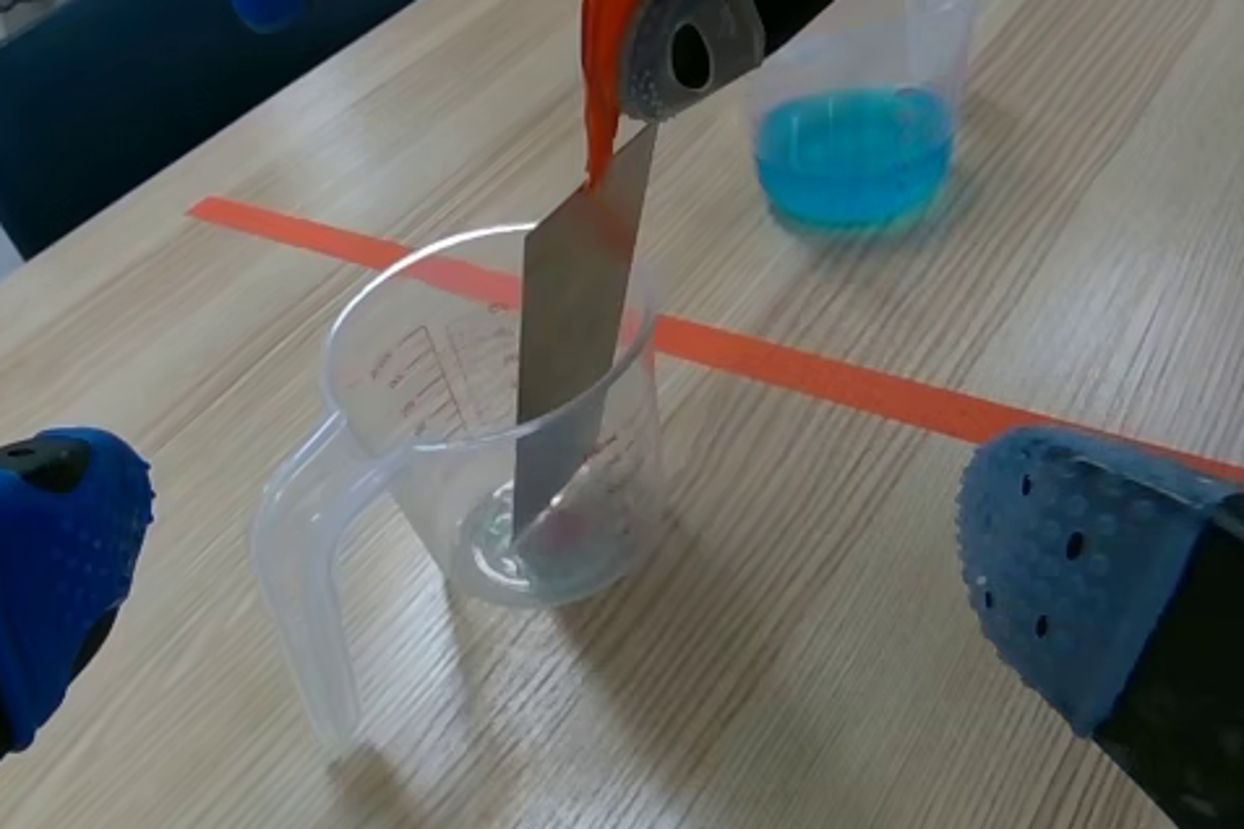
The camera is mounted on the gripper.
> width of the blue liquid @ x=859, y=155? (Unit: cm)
The blue liquid @ x=859, y=155: about 7.3cm.
